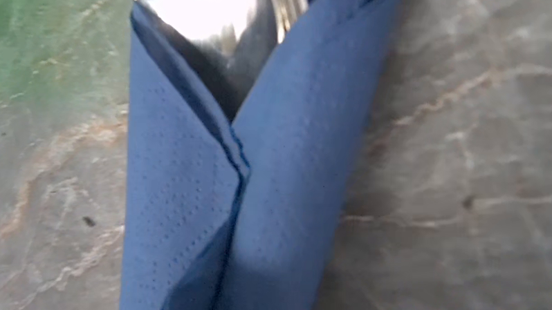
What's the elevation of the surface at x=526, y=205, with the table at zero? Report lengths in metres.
roughly 0.000 m
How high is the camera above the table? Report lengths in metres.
roughly 0.090 m
